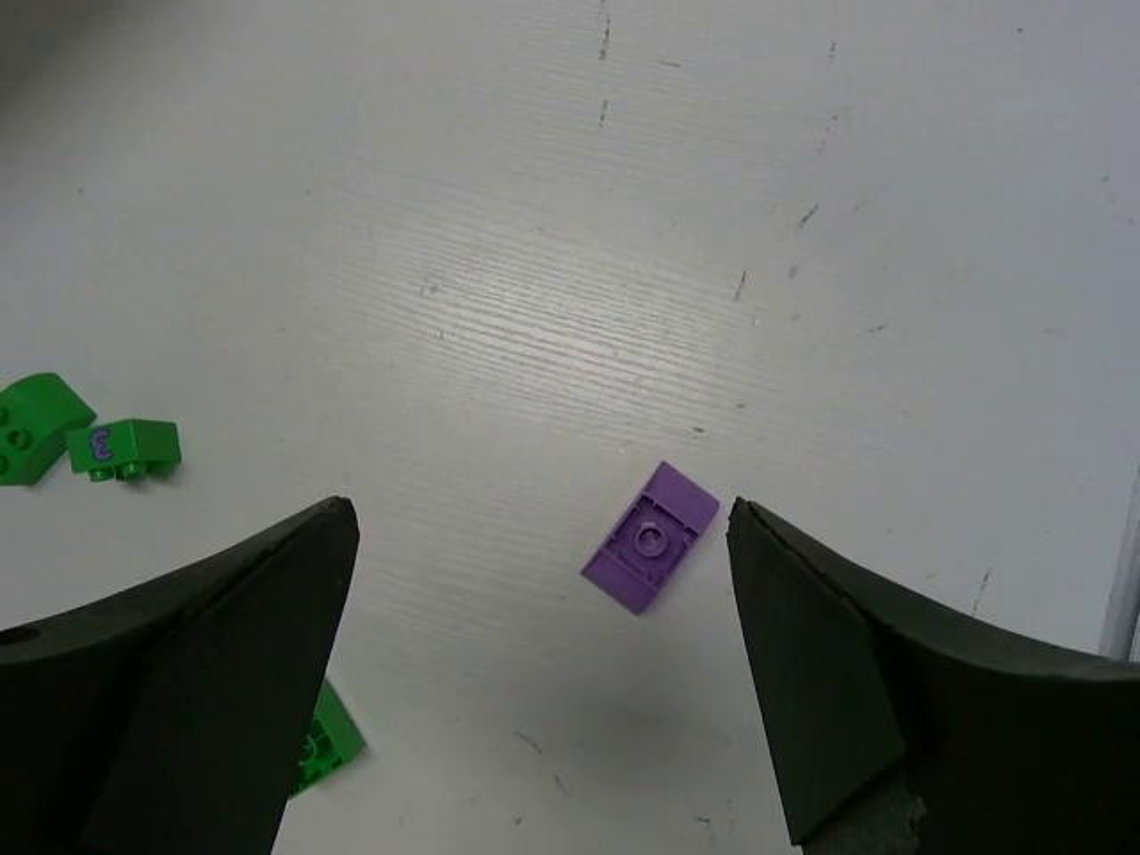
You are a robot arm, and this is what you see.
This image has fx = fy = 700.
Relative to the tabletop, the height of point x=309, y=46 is 0.0 cm.
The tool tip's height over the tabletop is 17.1 cm.
